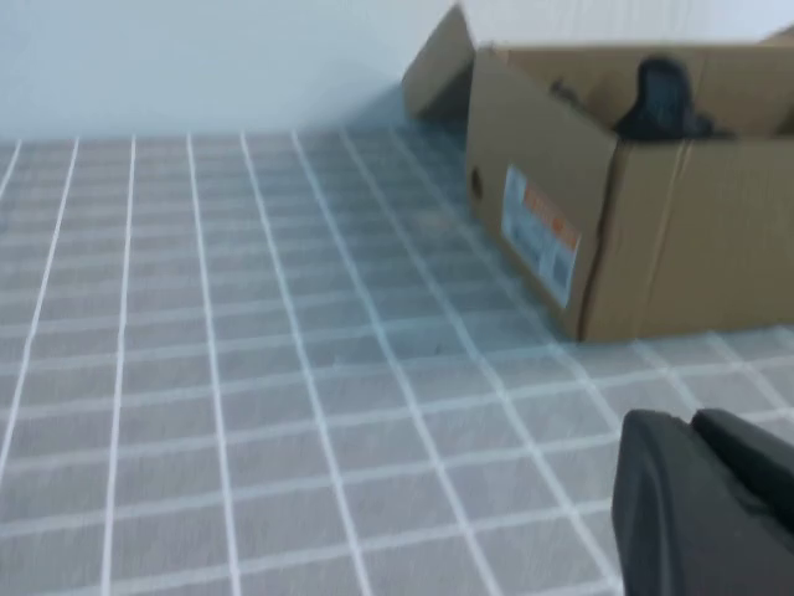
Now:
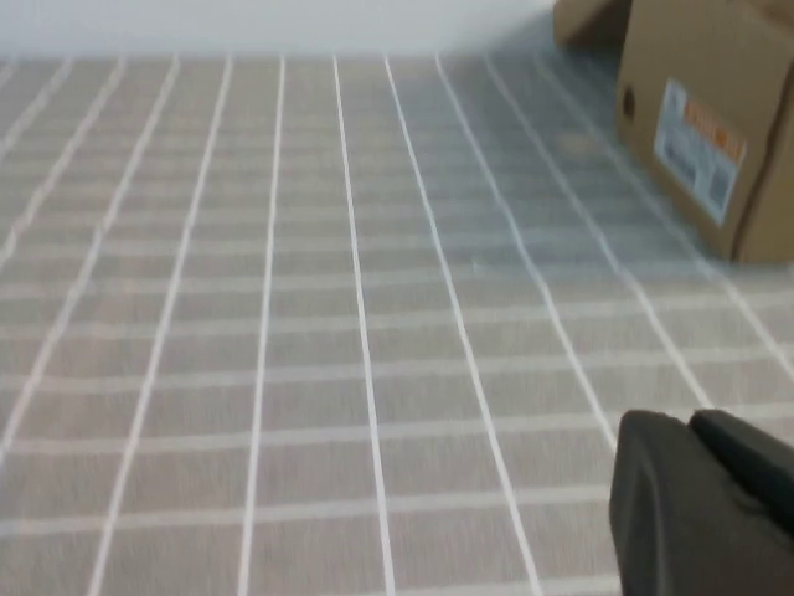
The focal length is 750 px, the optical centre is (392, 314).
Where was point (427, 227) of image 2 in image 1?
[288, 323]
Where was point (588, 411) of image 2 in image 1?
[453, 521]
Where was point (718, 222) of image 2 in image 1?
[563, 307]
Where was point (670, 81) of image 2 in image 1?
[510, 166]
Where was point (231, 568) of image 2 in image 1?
out of view
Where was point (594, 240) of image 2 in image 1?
[452, 326]
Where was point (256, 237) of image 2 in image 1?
[105, 347]
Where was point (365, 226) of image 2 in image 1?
[223, 326]
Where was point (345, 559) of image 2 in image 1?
out of view
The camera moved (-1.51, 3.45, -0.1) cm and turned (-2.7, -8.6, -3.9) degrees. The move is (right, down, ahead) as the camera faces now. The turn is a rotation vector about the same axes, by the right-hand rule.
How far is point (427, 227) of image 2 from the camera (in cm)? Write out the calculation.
In image 1: (288, 323)
Lens distortion: small
Without the rotation = (288, 323) rotated by (2.7, 8.6, 3.9) degrees = (402, 284)
Disparity in y = 284 - 227 = 57 px
Pixels from centre = 284 - 314 = -30 px
Depth = (focal length * move down - pixels from centre * move ahead) / disparity = (750 * 3.45 - (-30) * (-0.1)) / 57 = (2587.5 - 3) / 57 = 2584.5 / 57 = 45.3 cm
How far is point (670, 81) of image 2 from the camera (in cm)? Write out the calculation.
In image 1: (510, 166)
Lens distortion: small
Without the rotation = (510, 166) rotated by (2.7, 8.6, 3.9) degrees = (643, 135)
Disparity in y = 135 - 81 = 54 px
Pixels from centre = 135 - 314 = -179 px
Depth = (focal length * move down - pixels from centre * move ahead) / disparity = (750 * 3.45 - (-179) * (-0.1)) / 54 = (2587.5 - 17.9) / 54 = 2569.6 / 54 = 47.6 cm
